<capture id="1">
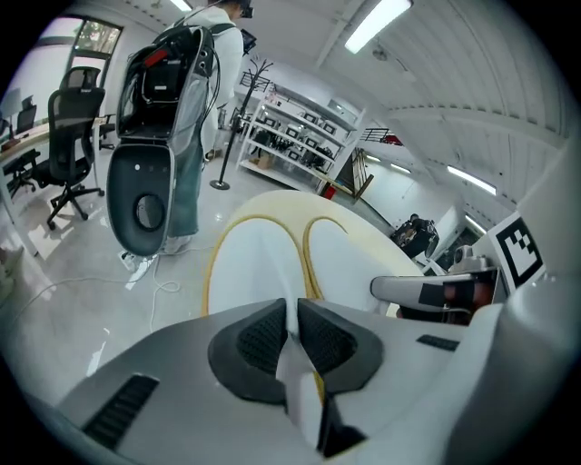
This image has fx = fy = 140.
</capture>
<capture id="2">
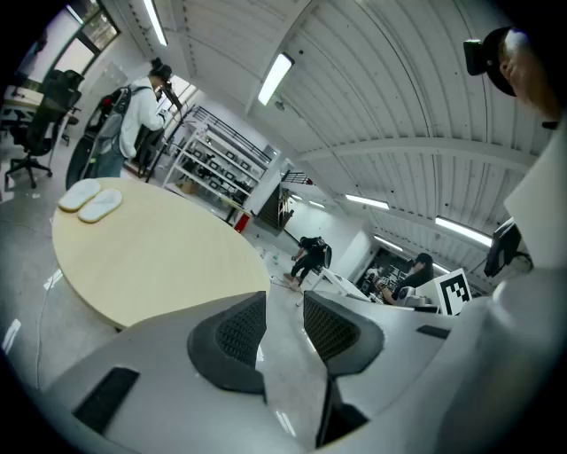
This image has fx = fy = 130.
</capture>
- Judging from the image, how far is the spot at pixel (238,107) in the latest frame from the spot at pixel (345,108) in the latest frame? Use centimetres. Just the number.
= 305
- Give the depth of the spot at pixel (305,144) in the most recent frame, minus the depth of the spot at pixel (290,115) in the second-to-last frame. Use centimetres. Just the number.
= 101
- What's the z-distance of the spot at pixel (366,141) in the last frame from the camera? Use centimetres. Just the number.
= 193
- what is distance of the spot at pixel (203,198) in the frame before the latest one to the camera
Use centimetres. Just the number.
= 150
